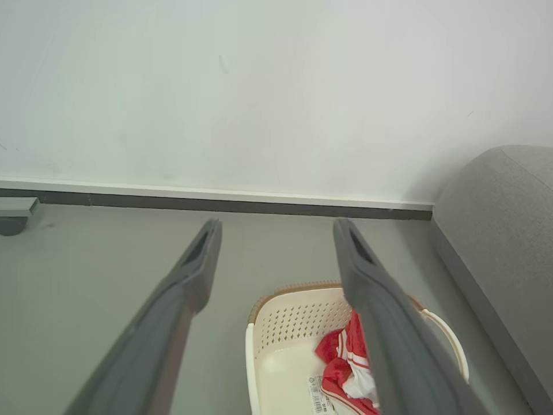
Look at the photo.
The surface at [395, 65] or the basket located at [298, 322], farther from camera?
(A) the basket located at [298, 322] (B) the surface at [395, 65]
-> B
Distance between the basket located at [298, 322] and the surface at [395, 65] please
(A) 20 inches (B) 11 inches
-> A
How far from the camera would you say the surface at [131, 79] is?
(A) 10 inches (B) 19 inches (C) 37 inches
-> B
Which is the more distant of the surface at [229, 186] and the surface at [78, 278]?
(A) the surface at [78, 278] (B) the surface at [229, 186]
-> B
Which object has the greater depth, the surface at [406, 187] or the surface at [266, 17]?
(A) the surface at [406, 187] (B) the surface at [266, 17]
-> A
